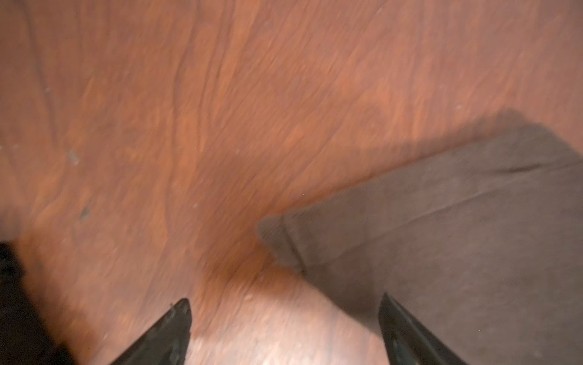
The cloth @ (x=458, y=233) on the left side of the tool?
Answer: No
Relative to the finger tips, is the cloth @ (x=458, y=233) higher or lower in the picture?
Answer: Higher
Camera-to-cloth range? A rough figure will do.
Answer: Approximately 5 inches
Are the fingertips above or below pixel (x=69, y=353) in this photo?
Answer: Above
